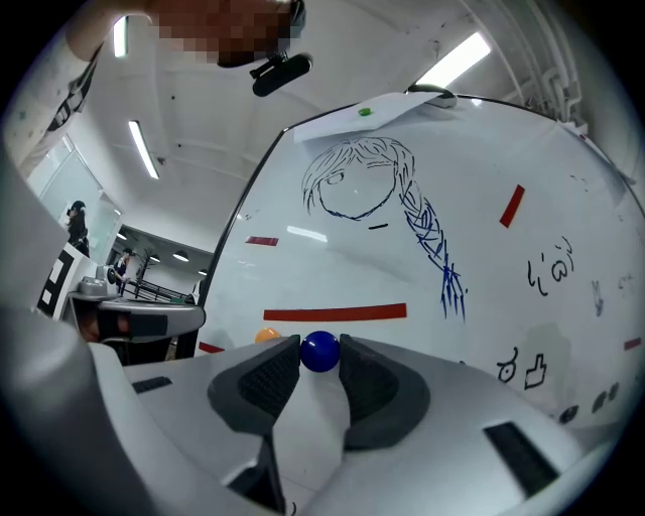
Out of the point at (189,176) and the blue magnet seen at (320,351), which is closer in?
the blue magnet seen at (320,351)
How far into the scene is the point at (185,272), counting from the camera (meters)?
~3.605 meters
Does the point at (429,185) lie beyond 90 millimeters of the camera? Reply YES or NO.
YES
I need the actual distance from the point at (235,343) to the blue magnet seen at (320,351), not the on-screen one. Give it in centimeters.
~10.7 centimeters
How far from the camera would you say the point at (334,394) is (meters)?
~0.090 meters
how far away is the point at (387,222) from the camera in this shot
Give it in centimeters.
~13.3 centimeters
